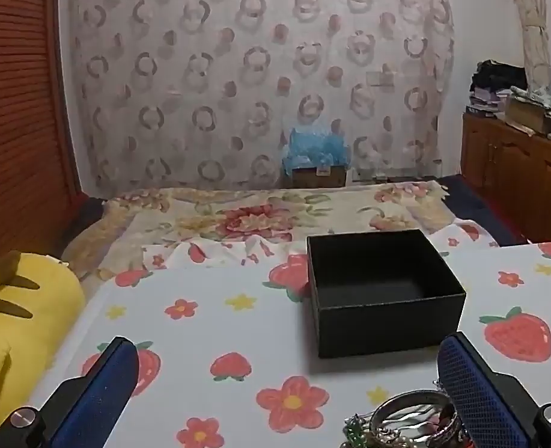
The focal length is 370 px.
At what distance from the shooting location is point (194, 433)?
0.241m

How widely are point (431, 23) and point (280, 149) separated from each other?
123.6 cm

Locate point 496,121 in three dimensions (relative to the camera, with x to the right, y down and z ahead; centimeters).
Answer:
(125.0, -59.2, 177.6)

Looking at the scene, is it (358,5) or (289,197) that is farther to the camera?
(358,5)

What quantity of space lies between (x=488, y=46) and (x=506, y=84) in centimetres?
37.1

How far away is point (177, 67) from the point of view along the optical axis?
196.3 centimetres

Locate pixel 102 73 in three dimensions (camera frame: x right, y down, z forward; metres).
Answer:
(-1.051, -0.915, 1.933)

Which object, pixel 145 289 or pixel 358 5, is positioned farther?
pixel 358 5

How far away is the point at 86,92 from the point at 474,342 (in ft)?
7.690

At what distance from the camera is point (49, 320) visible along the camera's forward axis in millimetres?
555

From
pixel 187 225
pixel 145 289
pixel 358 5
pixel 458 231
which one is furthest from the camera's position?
pixel 358 5

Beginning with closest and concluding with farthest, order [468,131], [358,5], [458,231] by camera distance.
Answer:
[458,231]
[358,5]
[468,131]

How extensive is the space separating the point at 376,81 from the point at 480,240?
54.66 inches

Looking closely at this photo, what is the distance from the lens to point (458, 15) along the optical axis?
184.7 cm

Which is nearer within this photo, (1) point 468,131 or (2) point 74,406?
(2) point 74,406

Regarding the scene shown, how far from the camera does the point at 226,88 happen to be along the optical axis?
2032mm

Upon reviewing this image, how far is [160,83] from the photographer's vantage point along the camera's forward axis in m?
1.993

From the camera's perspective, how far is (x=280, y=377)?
29.0 cm

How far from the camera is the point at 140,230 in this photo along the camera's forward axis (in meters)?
1.177

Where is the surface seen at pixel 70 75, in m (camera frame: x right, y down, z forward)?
(-1.276, -0.923, 1.903)

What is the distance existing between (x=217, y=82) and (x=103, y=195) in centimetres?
103.7

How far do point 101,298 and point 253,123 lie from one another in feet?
6.071

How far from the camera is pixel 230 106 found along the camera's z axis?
6.815ft
